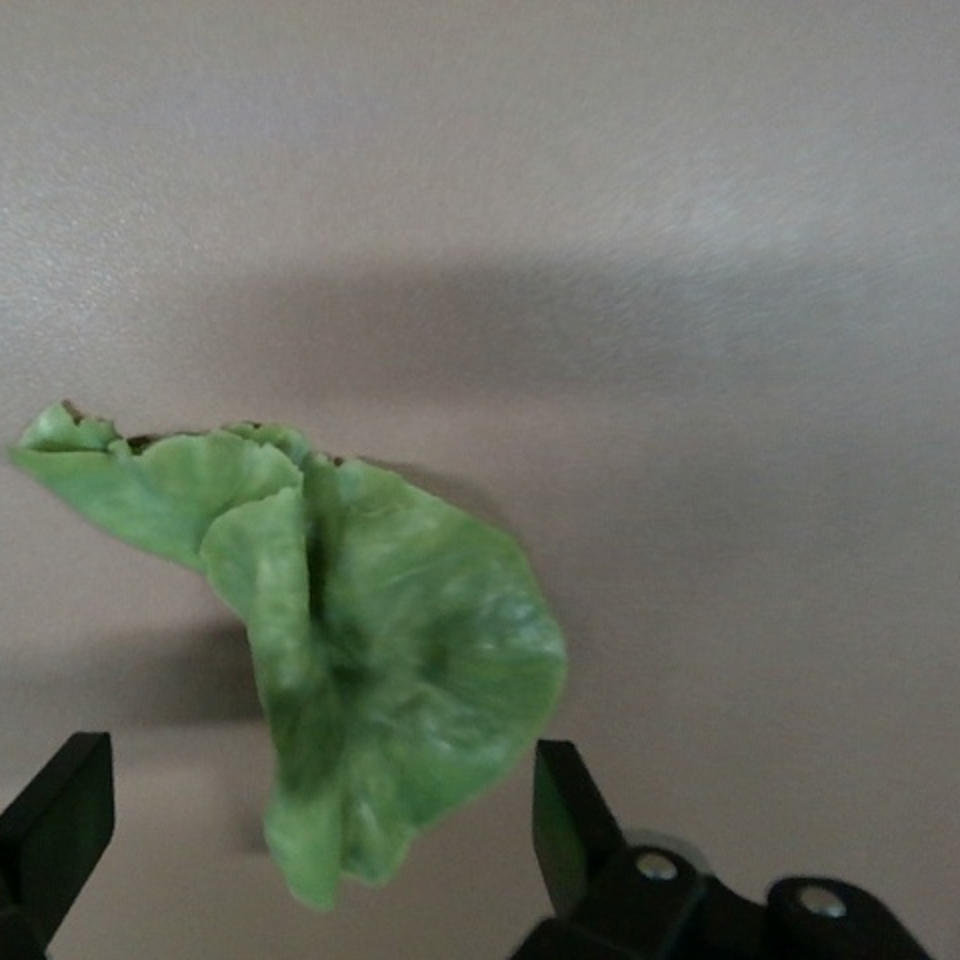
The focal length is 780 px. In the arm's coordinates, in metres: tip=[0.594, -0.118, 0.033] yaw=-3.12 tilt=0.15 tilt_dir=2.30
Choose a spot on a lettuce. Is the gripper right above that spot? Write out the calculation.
Lettuce: at (409, 649)
Where the gripper would land: (320, 739)
Offset right in the picture ~ 0.022 m
Offset up in the picture ~ 0.019 m
Picture right, in the arm's axes = (cos(yaw), sin(yaw)) = (cos(-3.12), sin(-3.12)) = (-1.000, -0.022)
Picture up, in the arm's axes = (-sin(yaw), cos(yaw)) = (0.022, -1.000)
Move = offset right * picture right + offset up * picture up = 0.022 * (-1.000, -0.022) + 0.019 * (0.022, -1.000) = (-0.022, -0.019) m
Target = tip + move = (0.594, -0.118) + (-0.022, -0.019) = (0.572, -0.137) m
Length of the move = sqrt((-0.022)**2 + (-0.019)**2) = 0.029 m
Lined up (within 0.02 m)? 0.029 >= 0.02, so no
